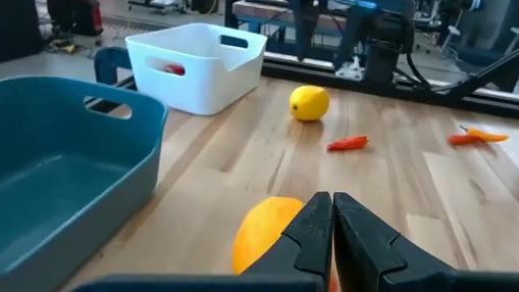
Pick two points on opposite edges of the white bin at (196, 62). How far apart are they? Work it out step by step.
Actual size ≈ 19.7 cm
Edge pixels: (128, 53), (258, 80)
Size in the image = √((258 − 128)² + (80 − 53)²) = 133 px
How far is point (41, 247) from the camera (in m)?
0.17
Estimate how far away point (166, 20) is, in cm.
448.9
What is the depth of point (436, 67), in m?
3.75
